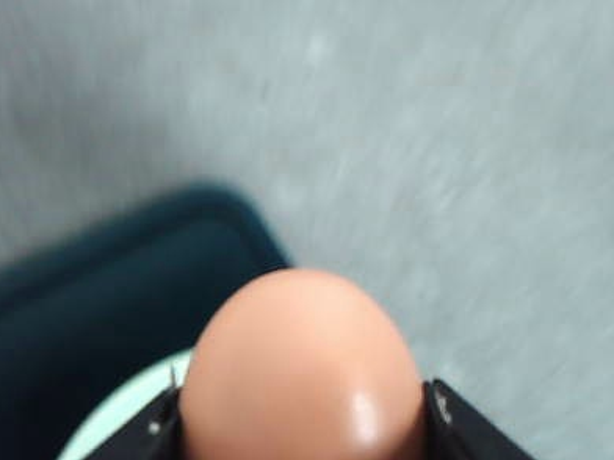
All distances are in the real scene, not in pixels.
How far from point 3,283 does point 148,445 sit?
21.8 cm

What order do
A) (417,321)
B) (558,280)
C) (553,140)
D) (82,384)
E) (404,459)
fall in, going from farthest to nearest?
(553,140)
(558,280)
(417,321)
(82,384)
(404,459)

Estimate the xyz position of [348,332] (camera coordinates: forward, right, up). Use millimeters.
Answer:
(112, 7, -16)

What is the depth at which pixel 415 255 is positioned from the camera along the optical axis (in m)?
0.342

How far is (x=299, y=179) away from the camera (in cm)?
34.5

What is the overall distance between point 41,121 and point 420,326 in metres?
0.200

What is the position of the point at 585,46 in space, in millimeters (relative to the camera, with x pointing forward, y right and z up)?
(412, 160, 106)

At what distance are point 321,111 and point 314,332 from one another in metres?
0.261

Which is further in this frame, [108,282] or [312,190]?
[312,190]

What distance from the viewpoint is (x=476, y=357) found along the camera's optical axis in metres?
0.330

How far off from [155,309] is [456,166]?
0.168m

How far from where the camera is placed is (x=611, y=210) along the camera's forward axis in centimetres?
37.5

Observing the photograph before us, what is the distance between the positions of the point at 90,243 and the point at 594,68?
293 millimetres

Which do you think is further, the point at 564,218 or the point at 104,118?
the point at 564,218

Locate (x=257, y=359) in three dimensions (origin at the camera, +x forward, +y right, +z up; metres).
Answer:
(0.110, -0.008, -0.020)

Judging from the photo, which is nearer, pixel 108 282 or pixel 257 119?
pixel 108 282

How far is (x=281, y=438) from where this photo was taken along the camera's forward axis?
10.6cm

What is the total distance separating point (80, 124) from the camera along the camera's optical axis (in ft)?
1.095

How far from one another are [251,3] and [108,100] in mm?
94

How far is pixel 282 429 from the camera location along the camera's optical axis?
0.348 ft

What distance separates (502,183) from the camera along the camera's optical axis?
367mm

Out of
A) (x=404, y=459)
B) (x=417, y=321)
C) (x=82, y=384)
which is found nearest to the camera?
(x=404, y=459)

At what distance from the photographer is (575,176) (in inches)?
14.88
